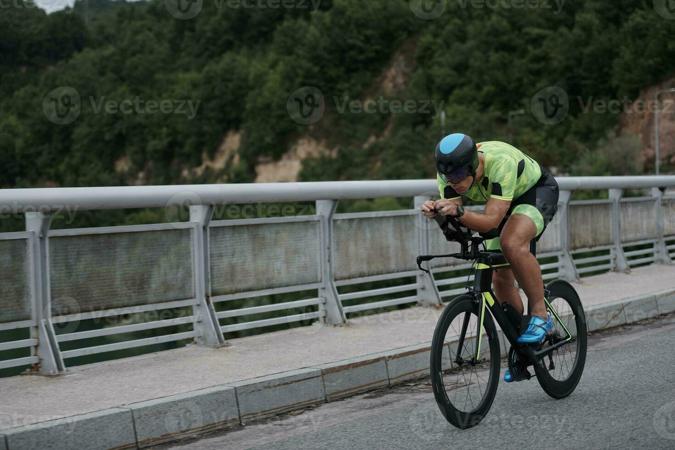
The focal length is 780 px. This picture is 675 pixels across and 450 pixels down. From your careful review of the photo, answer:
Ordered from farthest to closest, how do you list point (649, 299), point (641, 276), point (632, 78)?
point (632, 78), point (641, 276), point (649, 299)

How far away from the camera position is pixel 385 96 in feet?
248

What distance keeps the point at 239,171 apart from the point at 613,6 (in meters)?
37.2

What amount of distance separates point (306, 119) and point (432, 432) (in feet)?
251

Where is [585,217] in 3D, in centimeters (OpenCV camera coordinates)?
(336, -10, 1052)

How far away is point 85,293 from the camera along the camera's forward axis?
18.7 ft

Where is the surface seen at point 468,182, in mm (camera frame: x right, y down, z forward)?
(731, -238, 4348)

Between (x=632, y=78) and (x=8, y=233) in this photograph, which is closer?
(x=8, y=233)

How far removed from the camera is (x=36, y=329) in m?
5.43

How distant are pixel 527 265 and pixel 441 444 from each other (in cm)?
119

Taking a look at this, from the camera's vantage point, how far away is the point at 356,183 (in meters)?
7.40

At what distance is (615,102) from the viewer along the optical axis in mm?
55781

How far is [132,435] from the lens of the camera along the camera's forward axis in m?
4.36

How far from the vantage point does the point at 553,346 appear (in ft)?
16.1

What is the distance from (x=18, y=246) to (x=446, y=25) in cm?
7544

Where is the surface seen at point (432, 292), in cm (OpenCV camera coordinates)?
(102, 72, 829)

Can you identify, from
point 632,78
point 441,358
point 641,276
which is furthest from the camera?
point 632,78

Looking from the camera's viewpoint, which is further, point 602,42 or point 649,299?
point 602,42

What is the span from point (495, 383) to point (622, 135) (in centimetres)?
5270

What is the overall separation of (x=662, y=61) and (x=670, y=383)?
177 feet

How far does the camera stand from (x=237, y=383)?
5031 millimetres

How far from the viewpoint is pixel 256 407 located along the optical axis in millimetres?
4969

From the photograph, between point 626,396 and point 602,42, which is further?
point 602,42
